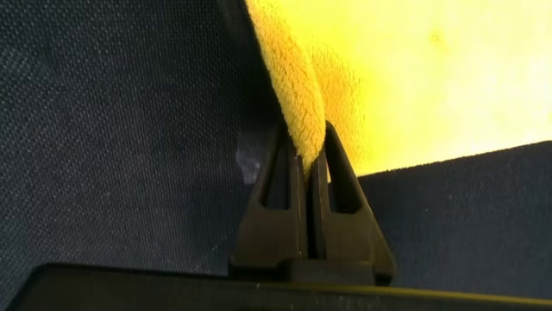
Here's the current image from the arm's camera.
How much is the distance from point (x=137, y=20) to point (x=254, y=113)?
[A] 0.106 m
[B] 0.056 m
[B] 0.056 m
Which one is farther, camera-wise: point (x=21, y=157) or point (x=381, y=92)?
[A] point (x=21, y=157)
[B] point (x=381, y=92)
[B] point (x=381, y=92)
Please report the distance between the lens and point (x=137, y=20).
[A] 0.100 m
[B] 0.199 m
[A] 0.100 m
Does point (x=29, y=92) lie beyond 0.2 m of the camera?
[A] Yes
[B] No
[B] No
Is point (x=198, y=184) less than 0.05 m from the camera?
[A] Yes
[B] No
[B] No
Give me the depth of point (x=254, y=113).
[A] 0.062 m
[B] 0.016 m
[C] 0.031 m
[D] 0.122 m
[D] 0.122 m
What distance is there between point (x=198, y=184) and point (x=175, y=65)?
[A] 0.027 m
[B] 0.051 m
[B] 0.051 m
